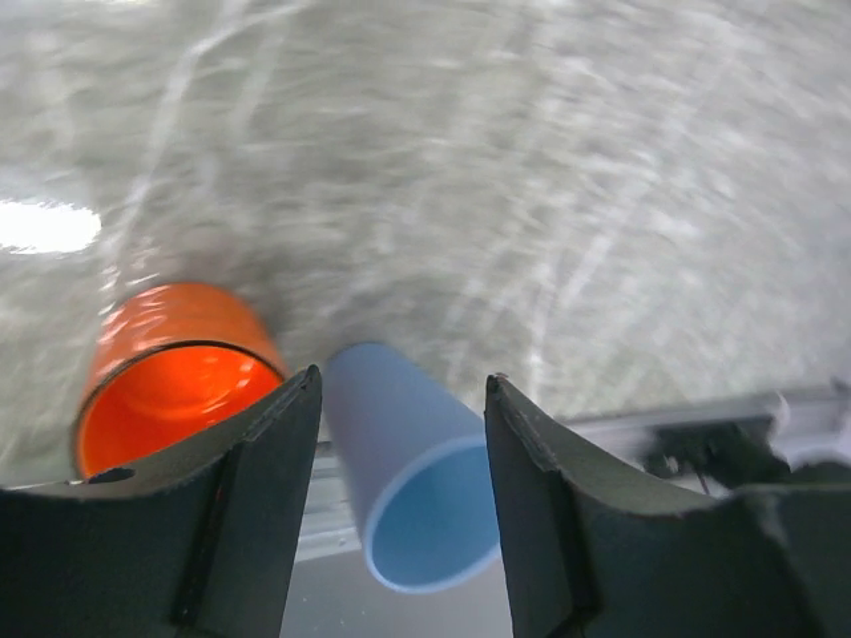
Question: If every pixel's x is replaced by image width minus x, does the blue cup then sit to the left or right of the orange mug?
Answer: left

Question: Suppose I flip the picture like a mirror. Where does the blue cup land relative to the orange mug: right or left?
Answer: left

